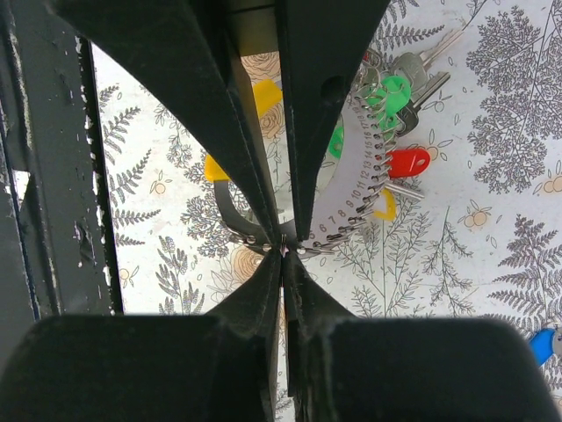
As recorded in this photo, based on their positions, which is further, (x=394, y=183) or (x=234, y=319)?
(x=394, y=183)

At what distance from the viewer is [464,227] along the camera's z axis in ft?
0.82

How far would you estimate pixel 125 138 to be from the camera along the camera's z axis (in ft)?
0.78

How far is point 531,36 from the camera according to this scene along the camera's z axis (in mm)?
222

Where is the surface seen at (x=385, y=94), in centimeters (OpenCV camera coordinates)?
(6.0, -7.1, 20.2)

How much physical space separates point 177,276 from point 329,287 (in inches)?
4.53

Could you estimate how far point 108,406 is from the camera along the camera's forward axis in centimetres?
2.9

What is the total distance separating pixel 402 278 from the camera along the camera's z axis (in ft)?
0.84

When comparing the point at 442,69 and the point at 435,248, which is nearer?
the point at 442,69

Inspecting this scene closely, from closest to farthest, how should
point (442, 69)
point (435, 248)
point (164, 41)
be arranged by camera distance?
point (164, 41)
point (442, 69)
point (435, 248)

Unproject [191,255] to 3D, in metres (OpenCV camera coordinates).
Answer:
(-0.069, 0.030, 0.256)

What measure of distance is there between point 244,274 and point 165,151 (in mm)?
105

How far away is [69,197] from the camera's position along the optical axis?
24.7cm

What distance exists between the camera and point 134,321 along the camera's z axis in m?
0.03

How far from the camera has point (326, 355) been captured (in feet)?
0.11

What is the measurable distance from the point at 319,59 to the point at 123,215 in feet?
0.72

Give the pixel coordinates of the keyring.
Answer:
(373,181)

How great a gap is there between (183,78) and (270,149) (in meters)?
0.17
